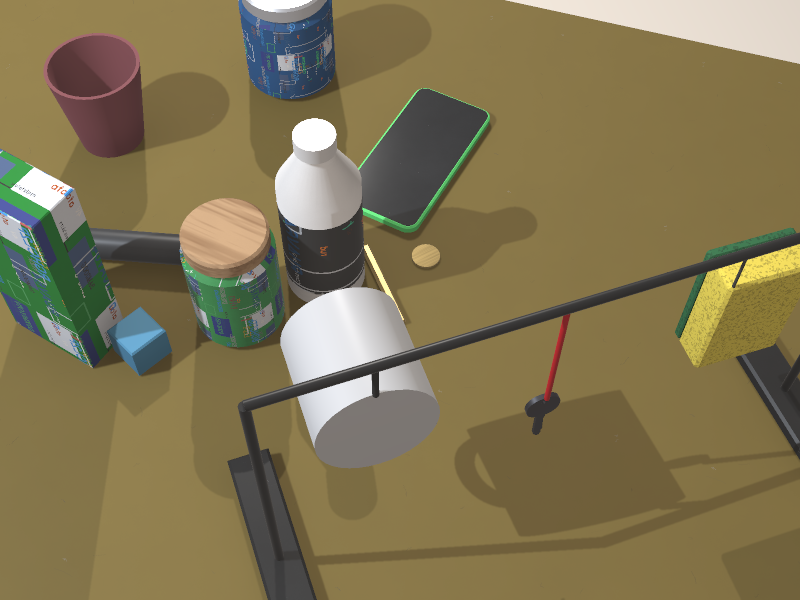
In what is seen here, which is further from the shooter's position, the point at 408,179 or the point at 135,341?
the point at 408,179

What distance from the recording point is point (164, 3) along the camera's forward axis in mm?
1041

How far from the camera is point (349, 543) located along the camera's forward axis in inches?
28.85

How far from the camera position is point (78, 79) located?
36.11 inches

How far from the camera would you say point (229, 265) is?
736 mm

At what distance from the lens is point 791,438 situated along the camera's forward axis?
771 mm

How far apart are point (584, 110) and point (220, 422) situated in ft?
1.41

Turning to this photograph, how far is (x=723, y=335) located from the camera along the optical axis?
2.208 feet

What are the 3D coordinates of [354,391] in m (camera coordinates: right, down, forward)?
(-0.025, 0.050, 0.586)

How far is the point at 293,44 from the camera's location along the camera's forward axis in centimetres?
91.0

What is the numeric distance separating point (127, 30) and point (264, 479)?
22.43 inches

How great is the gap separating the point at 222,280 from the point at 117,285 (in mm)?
145

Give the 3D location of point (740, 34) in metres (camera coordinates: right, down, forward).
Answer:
(0.629, -0.490, 1.993)

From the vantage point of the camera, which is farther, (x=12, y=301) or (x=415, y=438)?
(x=12, y=301)

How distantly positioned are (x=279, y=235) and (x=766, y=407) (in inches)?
15.77

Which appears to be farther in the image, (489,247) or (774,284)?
(489,247)

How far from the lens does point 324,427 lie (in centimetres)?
59.2
